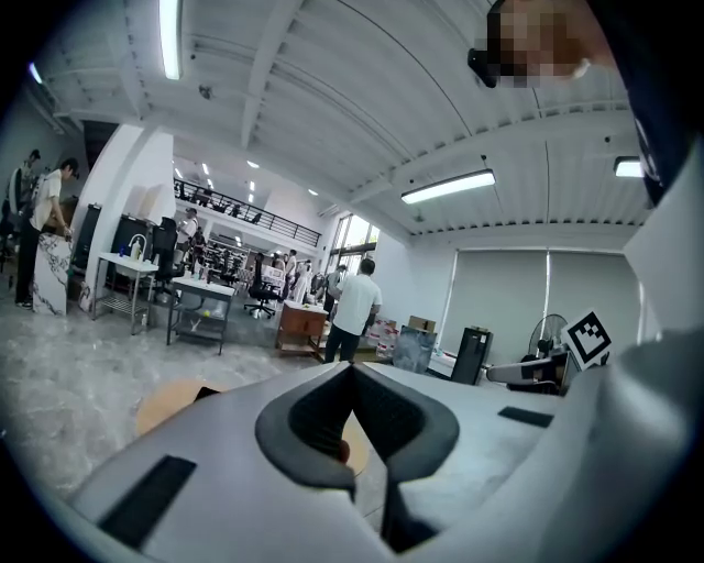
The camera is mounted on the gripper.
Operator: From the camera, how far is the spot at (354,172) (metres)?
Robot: The camera is 2.323 metres from the spot at (354,172).
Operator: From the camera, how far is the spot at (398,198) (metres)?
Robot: The camera is 2.733 metres from the spot at (398,198).
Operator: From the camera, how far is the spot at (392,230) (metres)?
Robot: The camera is 3.641 metres from the spot at (392,230).
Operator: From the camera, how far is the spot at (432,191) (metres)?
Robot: The camera is 1.805 metres from the spot at (432,191).
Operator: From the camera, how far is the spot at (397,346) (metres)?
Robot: The camera is 3.027 metres from the spot at (397,346).
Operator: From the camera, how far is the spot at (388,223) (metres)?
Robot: The camera is 3.544 metres from the spot at (388,223).
